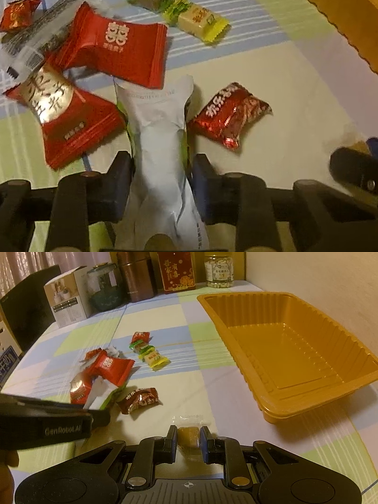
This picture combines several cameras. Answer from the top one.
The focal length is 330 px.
breadth of the dark red candy seen at (227, 114) ... 27 millimetres
